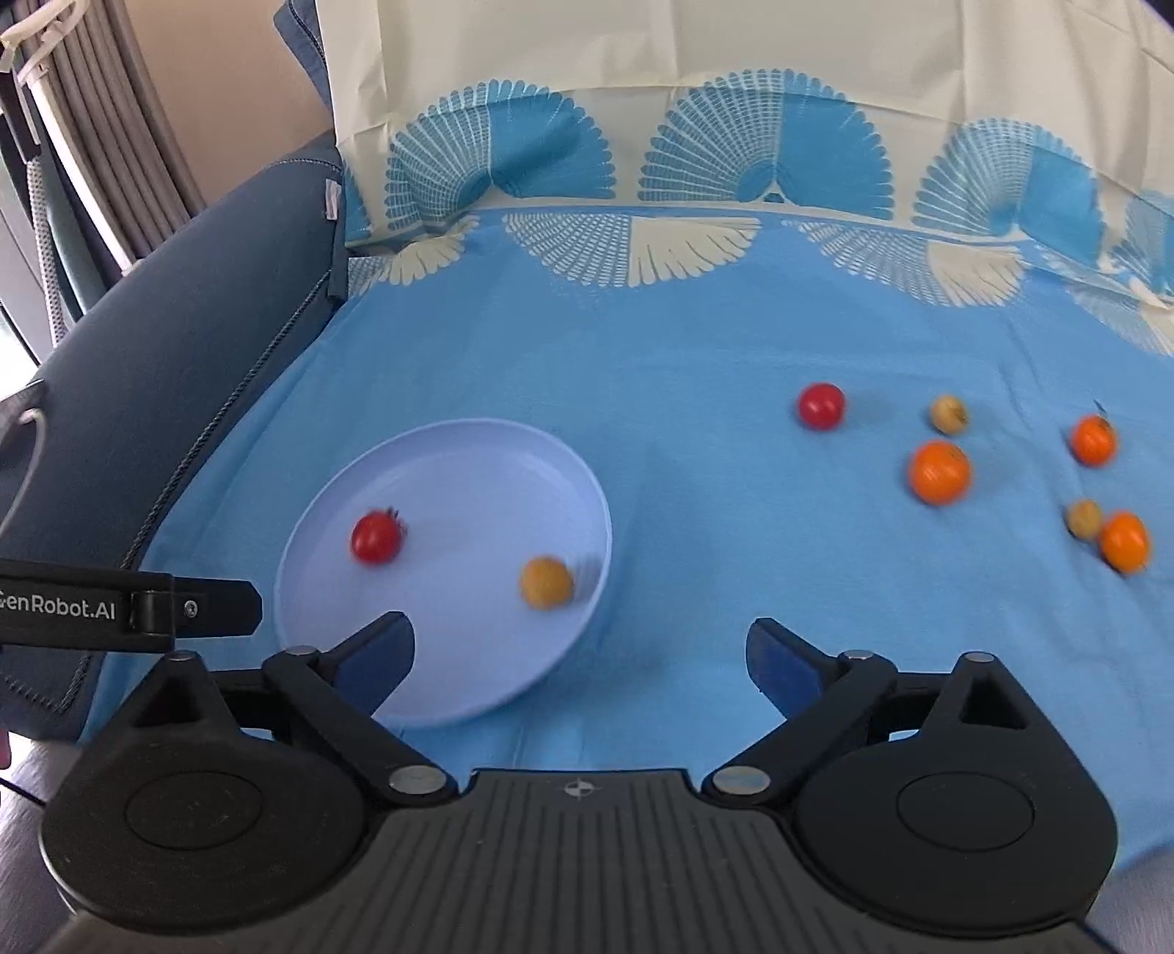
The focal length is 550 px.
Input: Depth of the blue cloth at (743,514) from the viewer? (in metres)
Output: Close to 0.30 metres.
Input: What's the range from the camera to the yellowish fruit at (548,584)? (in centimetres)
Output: I'd estimate 27 centimetres.
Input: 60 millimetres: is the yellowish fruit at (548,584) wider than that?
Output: No.
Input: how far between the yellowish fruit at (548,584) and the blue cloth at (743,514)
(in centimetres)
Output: It's about 12 centimetres.
